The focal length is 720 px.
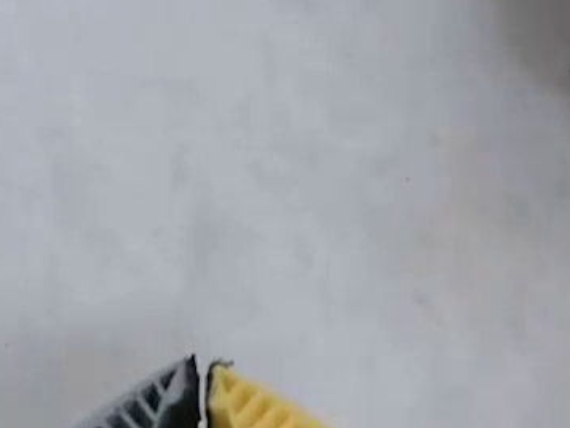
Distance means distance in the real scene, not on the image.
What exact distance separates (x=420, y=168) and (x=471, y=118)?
1.9cm

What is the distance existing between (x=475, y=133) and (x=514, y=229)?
1.04 inches

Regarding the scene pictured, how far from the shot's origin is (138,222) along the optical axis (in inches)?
6.91

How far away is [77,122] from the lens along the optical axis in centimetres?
18.7

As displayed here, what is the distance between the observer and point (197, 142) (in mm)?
184

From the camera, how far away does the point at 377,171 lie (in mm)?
179

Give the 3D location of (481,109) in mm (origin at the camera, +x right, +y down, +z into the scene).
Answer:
(49, -26, 184)

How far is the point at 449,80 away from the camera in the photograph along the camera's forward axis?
188 millimetres

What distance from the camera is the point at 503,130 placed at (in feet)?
0.597

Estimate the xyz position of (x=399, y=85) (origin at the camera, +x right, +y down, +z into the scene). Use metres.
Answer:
(0.029, -0.033, 0.188)

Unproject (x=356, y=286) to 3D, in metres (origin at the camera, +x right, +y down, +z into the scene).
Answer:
(0.017, 0.017, 0.167)

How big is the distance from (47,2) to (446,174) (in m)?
0.120

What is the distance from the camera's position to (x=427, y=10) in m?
0.197

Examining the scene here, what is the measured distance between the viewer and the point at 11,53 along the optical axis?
19.7 cm

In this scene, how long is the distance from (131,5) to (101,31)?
0.037 ft

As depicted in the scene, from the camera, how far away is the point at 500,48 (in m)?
0.191

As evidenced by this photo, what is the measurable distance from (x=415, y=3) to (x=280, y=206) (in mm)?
68

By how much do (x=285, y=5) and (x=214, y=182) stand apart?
56 mm
